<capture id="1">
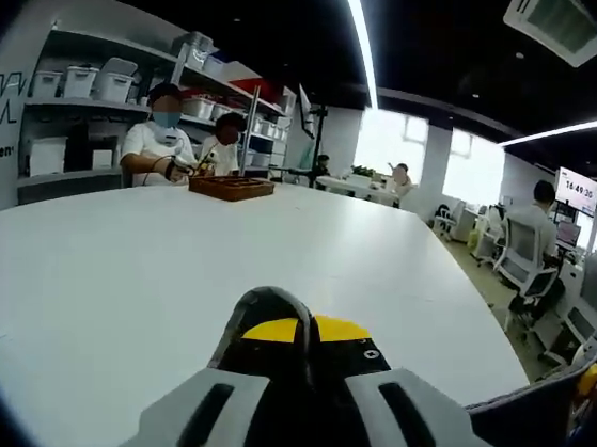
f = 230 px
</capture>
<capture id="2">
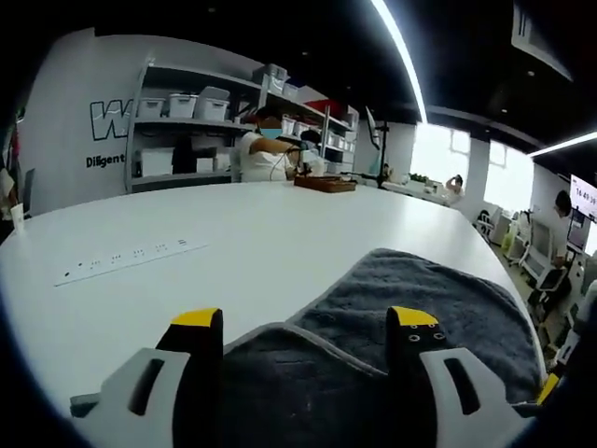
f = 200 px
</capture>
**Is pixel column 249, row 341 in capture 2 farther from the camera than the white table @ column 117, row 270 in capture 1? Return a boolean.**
false

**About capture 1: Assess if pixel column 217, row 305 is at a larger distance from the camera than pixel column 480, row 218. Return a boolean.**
false

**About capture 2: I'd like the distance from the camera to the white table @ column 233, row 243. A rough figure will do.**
0.3 m

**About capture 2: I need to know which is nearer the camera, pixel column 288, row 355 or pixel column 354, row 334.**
pixel column 288, row 355

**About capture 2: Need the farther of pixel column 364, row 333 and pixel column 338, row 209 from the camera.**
pixel column 338, row 209

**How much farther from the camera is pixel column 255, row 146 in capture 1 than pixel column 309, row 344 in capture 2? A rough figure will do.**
4.0 m

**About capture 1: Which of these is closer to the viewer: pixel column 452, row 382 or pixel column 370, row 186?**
pixel column 452, row 382

